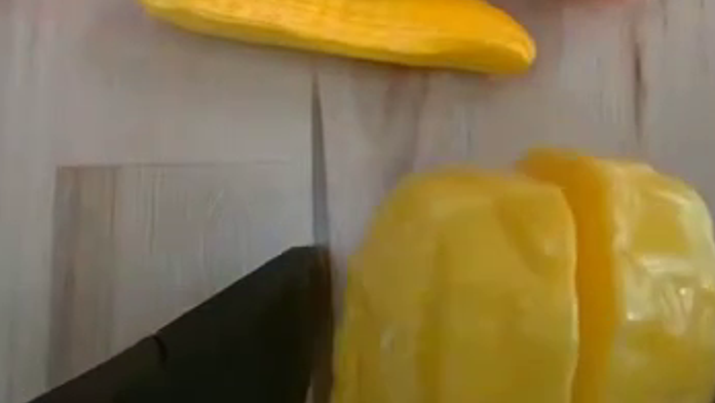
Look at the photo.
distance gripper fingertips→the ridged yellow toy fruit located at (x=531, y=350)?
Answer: 34 mm
